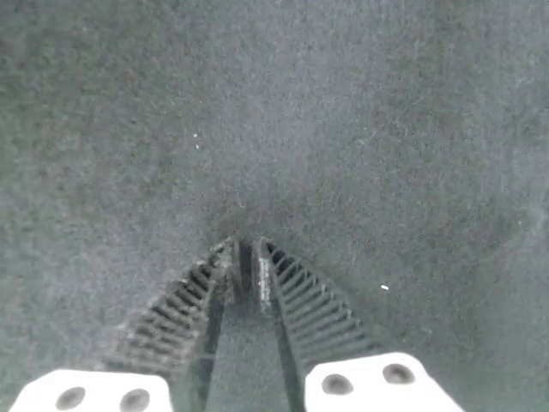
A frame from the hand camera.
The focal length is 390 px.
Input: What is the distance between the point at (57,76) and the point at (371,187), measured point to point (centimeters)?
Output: around 10.3 centimeters
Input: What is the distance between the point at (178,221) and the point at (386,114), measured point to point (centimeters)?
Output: around 7.7 centimeters
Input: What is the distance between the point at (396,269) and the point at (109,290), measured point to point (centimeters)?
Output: around 9.5 centimeters
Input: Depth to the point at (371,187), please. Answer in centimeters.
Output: around 13.2 centimeters
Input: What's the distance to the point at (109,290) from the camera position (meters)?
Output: around 0.120 meters
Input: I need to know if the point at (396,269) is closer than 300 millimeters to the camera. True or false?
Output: true
